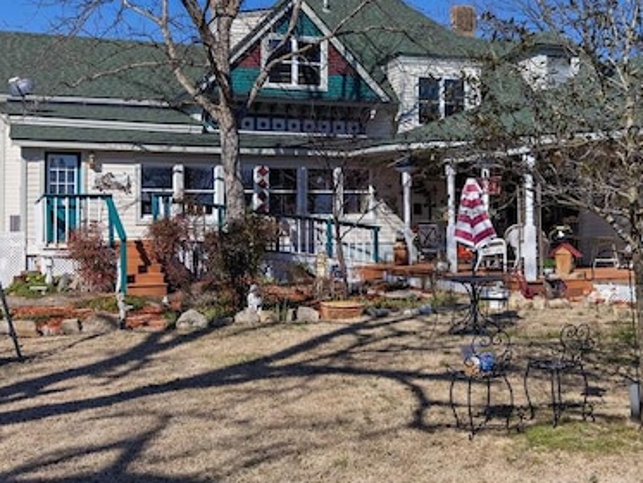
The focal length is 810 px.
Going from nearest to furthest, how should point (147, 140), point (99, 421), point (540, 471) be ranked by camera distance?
point (540, 471)
point (99, 421)
point (147, 140)

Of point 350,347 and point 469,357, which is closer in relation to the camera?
point 469,357

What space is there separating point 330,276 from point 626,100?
9.22 metres

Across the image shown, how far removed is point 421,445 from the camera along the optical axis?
621cm

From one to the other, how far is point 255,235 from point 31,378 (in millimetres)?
4963

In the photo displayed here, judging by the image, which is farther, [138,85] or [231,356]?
[138,85]

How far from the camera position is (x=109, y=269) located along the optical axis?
14.8 meters

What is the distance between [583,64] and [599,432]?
3.18 metres

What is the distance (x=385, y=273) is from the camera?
57.7 ft

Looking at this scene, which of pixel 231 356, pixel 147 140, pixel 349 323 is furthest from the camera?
pixel 147 140

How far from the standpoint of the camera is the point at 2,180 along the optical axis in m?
21.3

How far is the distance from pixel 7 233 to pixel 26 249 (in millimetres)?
859

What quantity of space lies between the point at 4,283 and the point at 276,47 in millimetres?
8447

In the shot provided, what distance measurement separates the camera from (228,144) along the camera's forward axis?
16.5 m

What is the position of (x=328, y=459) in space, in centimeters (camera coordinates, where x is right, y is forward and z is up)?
(5, 595, -158)

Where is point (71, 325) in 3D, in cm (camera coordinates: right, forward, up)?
(-363, 1197, -121)

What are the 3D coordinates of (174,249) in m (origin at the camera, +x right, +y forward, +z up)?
(-2.71, 15.10, -0.14)

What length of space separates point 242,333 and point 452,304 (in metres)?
4.56

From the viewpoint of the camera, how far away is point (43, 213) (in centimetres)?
1827

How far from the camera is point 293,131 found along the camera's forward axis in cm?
2217

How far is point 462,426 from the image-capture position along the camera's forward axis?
6665 millimetres

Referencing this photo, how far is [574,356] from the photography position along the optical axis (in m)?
9.05

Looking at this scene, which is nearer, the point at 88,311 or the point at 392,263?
the point at 88,311
